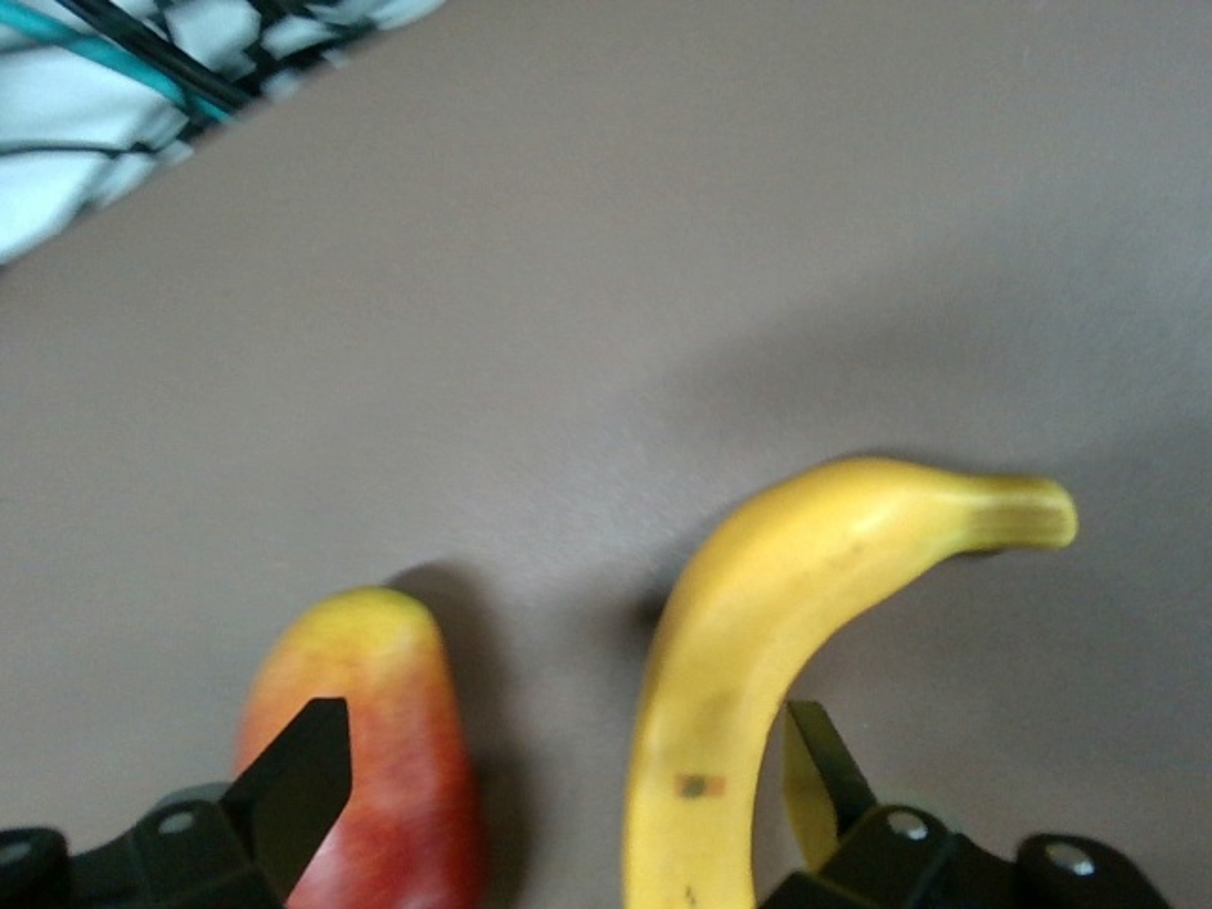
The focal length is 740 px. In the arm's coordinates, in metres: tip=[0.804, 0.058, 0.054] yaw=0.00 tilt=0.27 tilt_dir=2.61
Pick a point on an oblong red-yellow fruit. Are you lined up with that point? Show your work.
Oblong red-yellow fruit: pixel (402, 847)
Spot straight below the gripper: (620, 682)
Error right in the image ~ -0.045 m
Error up in the image ~ -0.031 m
Image right, in the arm's axes = (cos(yaw), sin(yaw)) = (cos(0.00), sin(0.00)) = (1.000, 0.000)
Image up, in the arm's axes = (-sin(yaw), cos(yaw)) = (0.000, 1.000)
Move = error right * image right + error up * image up = -0.045 * (1.000, 0.000) + (-0.031) * (0.000, 1.000) = (-0.045, -0.031) m
New position = tip + move = (0.804, 0.058) + (-0.045, -0.031) = (0.759, 0.027) m
Length of the move = sqrt((-0.045)**2 + (-0.031)**2) = 0.055 m
Lined up (within 0.02 m)? 0.055 >= 0.02, so no
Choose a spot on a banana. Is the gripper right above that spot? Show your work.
Banana: pixel (836, 538)
Spot straight below the gripper: (620, 682)
Error right in the image ~ 0.060 m
Error up in the image ~ 0.044 m
Image right, in the arm's axes = (cos(yaw), sin(yaw)) = (cos(0.00), sin(0.00)) = (1.000, 0.000)
Image up, in the arm's axes = (-sin(yaw), cos(yaw)) = (0.000, 1.000)
Move = error right * image right + error up * image up = 0.060 * (1.000, 0.000) + 0.044 * (0.000, 1.000) = (0.060, 0.044) m
New position = tip + move = (0.804, 0.058) + (0.060, 0.044) = (0.864, 0.102) m
Length of the move = sqrt(0.060**2 + 0.044**2) = 0.074 m
Lined up (within 0.02 m)? 0.074 >= 0.02, so no
